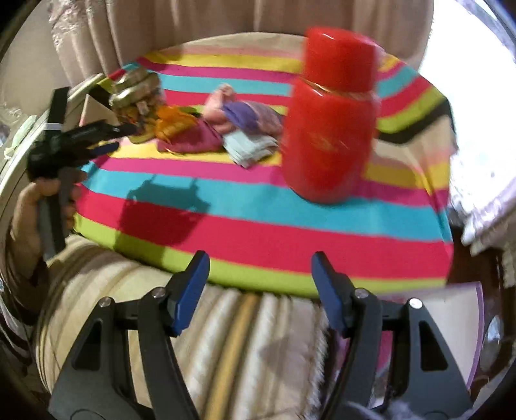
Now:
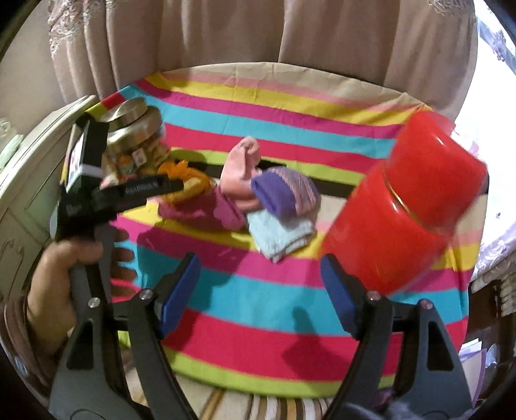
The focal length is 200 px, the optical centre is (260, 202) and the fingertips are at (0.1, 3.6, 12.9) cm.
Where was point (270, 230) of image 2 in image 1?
[239, 143]
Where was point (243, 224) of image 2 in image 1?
[220, 143]
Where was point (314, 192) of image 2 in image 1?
[281, 121]
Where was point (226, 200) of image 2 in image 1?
[207, 127]
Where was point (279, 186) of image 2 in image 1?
[244, 108]
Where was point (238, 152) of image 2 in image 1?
[217, 93]
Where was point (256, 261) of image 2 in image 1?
[230, 168]
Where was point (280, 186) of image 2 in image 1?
[245, 108]
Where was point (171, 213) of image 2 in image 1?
[166, 146]
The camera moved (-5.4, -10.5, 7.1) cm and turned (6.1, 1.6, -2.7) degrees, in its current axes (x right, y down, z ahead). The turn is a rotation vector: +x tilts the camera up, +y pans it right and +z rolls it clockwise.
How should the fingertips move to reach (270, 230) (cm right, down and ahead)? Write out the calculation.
Same point in image 1: (239, 143)
Lens distortion: small
Without the rotation = (239, 143) rotated by (-6.1, -1.6, 2.7) degrees = (236, 164)
Shift in y = 164 - 230 = -66 px
Pixels from centre = 164 - 202 = -38 px
Depth = (focal length · move down - pixels from centre · move ahead) / shift = (200 · (-10.5) - (-38) · 7.1) / (-66) = (-2100 - (-269.8)) / (-66) = -1830.2 / (-66) = 27.7 cm
Right of the camera = (x - centre x) · depth / focal length = (270 - 260) · 27.7 / 200 = 1.4 cm
Down from the camera = (y - centre y) · depth / focal length = (230 - 202) · 27.7 / 200 = 3.9 cm
Offset = (right, down, depth) - fingertips = (1.4, 3.9, 27.7) - (0.1, 3.6, 12.9) = (1.3, 0.3, 14.8) cm
Between the fingers? no
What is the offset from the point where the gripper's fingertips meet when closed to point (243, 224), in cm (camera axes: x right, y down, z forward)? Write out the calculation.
Same point in image 1: (220, 143)
Lens distortion: small
Without the rotation = (220, 143) rotated by (-6.1, -1.6, 2.7) degrees = (218, 163)
Shift in y = 163 - 224 = -61 px
Pixels from centre = 163 - 202 = -39 px
Depth = (focal length · move down - pixels from centre · move ahead) / shift = (200 · (-10.5) - (-39) · 7.1) / (-61) = (-2100 - (-276.9)) / (-61) = -1823.1 / (-61) = 29.9 cm
Right of the camera = (x - centre x) · depth / focal length = (243 - 260) · 29.9 / 200 = -2.5 cm
Down from the camera = (y - centre y) · depth / focal length = (224 - 202) · 29.9 / 200 = 3.3 cm
Offset = (right, down, depth) - fingertips = (-2.5, 3.3, 29.9) - (0.1, 3.6, 12.9) = (-2.6, -0.3, 17.0) cm
Between the fingers? no
